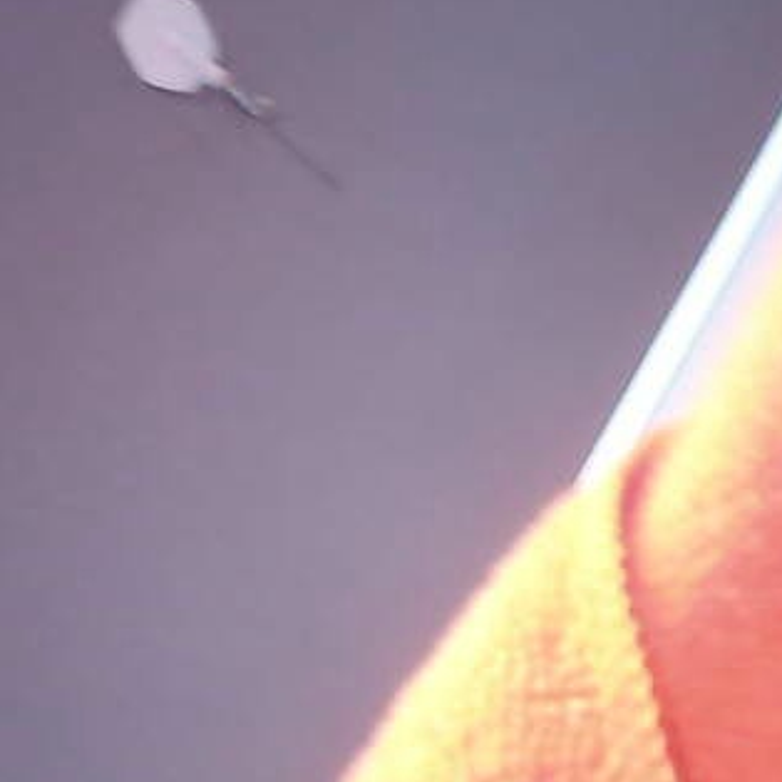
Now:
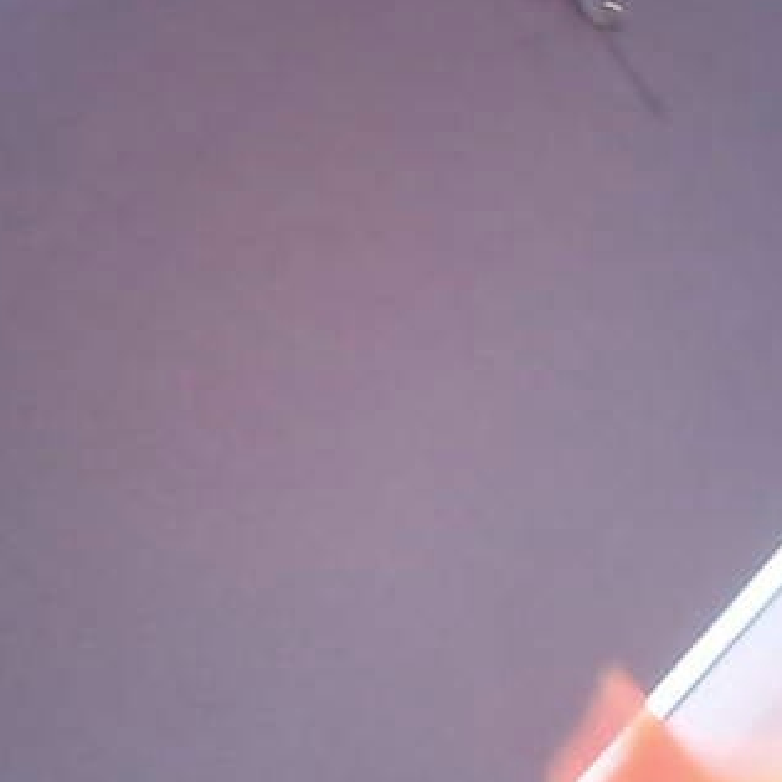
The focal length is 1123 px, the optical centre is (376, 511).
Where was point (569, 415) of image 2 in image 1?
[311, 468]
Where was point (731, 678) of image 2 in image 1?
hidden
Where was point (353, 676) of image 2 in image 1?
[152, 752]
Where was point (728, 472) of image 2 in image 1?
[472, 493]
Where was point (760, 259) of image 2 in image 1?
[457, 298]
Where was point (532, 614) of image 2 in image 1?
[316, 658]
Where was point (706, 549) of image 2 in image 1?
[468, 566]
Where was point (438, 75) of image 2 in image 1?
[116, 184]
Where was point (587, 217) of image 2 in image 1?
[287, 287]
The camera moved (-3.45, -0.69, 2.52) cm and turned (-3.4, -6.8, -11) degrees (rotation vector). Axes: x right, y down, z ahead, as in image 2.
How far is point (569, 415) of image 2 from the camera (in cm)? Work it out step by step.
Same point in image 1: (311, 468)
Lens distortion: small
Corrected for the turn = (311, 468) rotated by (3.4, 6.8, 11) degrees = (460, 402)
Disparity in x = 460 − 569 = -109 px
Pixels from centre = 460 − 376 = 84 px
Depth = (focal length × move right − pixels from centre × move ahead) / disparity = (1123 × (-3.45) − 84 × 2.52) / (-109) = (-3874.35 − 211.68) / (-109) = -4086.03 / (-109) = 37.5 cm
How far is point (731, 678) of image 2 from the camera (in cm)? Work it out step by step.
Same point in image 1: hidden, so can't triangulate
Depth ≈ 42.7 cm
